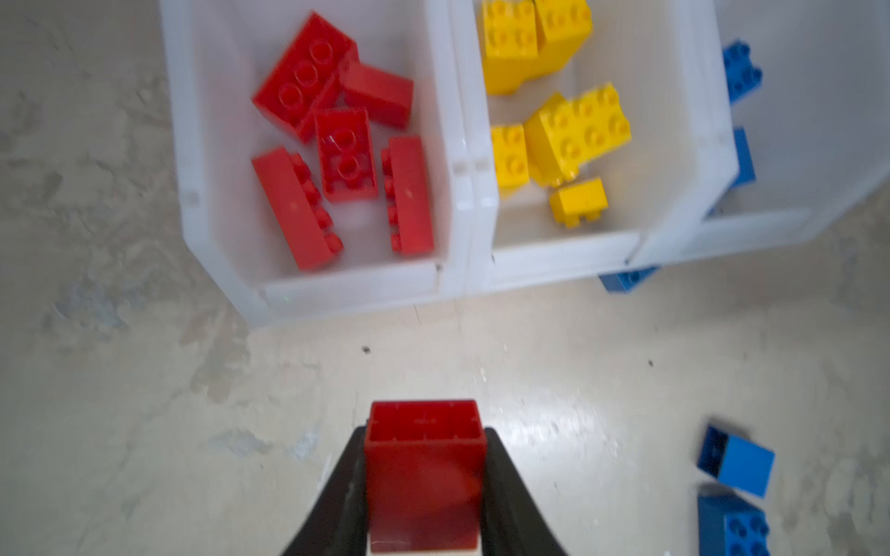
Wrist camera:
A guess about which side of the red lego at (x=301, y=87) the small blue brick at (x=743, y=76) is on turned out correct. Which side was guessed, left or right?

Right.

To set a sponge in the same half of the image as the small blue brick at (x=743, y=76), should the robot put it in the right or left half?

Right.

